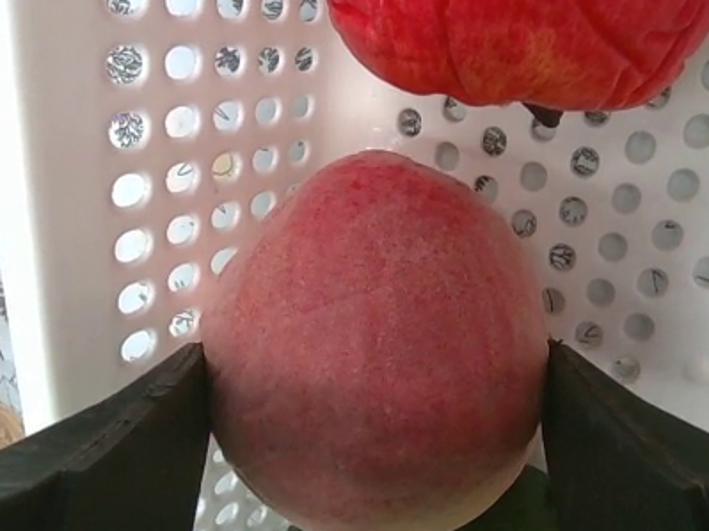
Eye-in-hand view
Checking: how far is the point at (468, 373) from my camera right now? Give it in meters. 0.118 meters
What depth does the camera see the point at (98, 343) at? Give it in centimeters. 13.8 centimeters
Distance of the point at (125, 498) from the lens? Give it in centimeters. 9.1 centimeters
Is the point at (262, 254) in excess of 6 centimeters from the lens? yes
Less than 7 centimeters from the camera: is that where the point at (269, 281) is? no
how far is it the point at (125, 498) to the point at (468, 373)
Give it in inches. 2.2 inches
